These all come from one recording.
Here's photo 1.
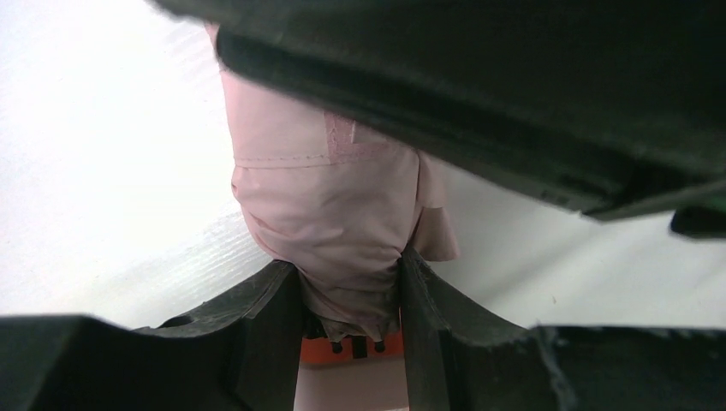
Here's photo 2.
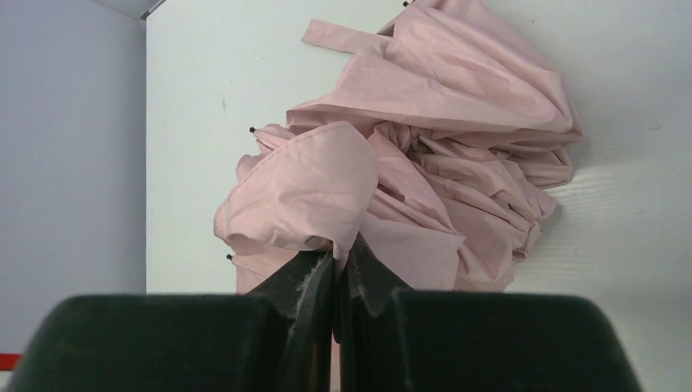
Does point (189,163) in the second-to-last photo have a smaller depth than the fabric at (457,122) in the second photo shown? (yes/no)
Yes

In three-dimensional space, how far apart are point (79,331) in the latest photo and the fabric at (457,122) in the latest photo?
8.6 inches

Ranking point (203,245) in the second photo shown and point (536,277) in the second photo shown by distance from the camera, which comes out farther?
Point (203,245) in the second photo shown

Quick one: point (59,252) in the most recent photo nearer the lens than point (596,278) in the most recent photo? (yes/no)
No

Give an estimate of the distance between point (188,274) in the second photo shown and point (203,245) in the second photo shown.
2.6 inches

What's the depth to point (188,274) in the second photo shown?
23.3 inches

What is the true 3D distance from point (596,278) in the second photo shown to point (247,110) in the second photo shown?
18.1 inches

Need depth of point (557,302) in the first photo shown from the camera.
6.1 inches

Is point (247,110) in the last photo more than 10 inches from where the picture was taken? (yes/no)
Yes

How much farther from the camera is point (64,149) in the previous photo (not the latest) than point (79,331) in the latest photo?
3.9 inches

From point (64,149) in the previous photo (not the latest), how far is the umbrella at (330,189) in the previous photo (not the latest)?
4.1 inches

